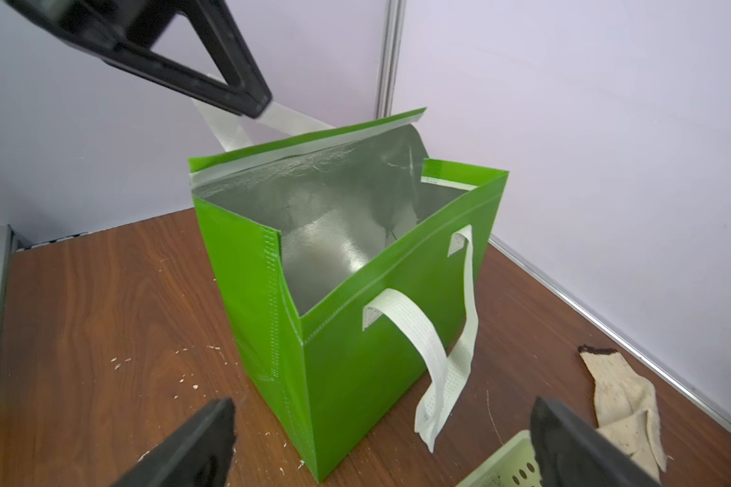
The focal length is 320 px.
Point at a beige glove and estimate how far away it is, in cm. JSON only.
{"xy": [624, 392], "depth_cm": 41.5}
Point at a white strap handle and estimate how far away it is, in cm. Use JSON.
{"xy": [440, 366], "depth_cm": 22.0}
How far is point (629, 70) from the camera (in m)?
0.42
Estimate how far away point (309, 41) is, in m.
0.66
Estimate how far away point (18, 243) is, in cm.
54.5
